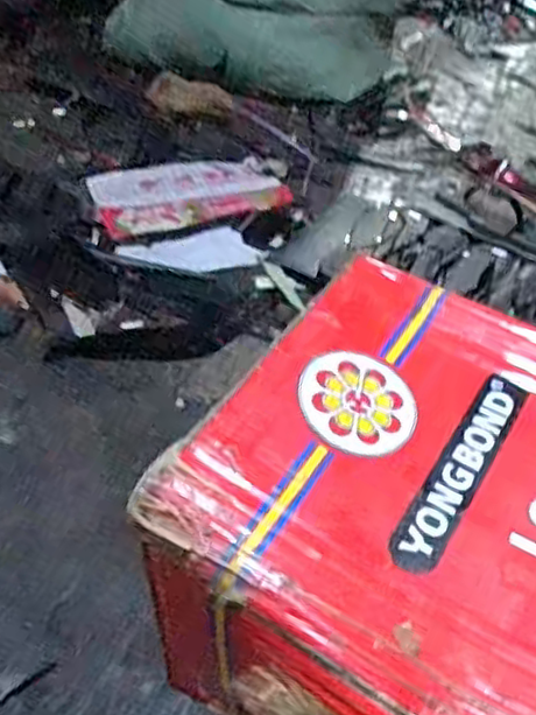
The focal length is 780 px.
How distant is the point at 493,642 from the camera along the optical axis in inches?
13.37

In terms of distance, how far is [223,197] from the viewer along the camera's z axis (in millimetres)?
1376

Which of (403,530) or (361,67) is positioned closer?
(403,530)

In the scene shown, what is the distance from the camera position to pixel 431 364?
0.443 m

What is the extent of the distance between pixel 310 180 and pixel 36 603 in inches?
35.20

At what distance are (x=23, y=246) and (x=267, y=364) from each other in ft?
2.989

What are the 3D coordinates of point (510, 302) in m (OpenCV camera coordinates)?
(0.362, -0.082, 1.140)

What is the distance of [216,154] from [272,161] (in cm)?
10.4

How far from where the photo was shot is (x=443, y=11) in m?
1.985

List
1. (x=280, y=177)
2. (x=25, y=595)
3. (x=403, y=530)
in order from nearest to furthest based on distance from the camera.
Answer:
(x=403, y=530), (x=25, y=595), (x=280, y=177)

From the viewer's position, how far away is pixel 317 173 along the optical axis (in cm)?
144.7

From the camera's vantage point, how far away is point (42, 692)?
2.478 feet

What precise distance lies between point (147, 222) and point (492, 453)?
0.989m

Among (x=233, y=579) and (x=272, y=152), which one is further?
(x=272, y=152)

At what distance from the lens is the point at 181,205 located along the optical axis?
4.458ft

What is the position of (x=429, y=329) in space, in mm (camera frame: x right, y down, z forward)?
(96, -17, 458)

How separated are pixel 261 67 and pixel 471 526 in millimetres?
1351

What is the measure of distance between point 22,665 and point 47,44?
1.418 metres

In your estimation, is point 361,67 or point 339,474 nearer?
point 339,474

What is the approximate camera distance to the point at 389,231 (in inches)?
48.70

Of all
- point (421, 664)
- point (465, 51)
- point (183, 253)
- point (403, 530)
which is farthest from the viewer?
point (465, 51)

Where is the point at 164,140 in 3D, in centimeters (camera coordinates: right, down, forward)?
(-18.6, -39.7, 150.9)

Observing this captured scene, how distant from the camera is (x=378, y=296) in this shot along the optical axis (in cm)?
46.6
